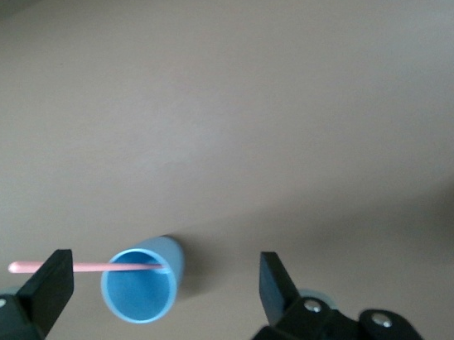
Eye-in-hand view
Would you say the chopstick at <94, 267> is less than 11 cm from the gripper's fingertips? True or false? false
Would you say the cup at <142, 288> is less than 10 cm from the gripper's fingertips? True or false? false
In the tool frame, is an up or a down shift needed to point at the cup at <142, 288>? down
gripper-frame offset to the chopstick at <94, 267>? 8.7 cm to the left; 8.6 cm down; 15.4 cm forward
